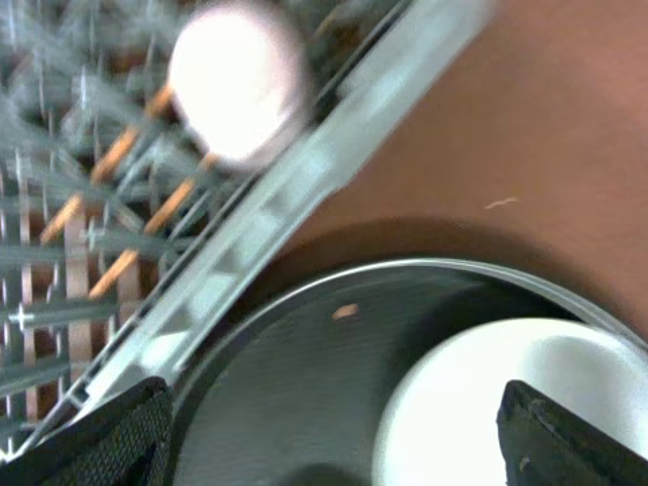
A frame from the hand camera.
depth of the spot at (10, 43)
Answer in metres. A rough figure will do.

Maybe 0.31 m.

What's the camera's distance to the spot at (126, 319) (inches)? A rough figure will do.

Around 11 in.

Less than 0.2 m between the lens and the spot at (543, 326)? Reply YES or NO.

NO

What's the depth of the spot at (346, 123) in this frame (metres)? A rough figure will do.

Its depth is about 0.20 m.

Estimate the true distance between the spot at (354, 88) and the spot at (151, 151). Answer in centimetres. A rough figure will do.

About 16 cm apart.

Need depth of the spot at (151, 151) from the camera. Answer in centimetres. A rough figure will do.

Estimated at 29 cm.

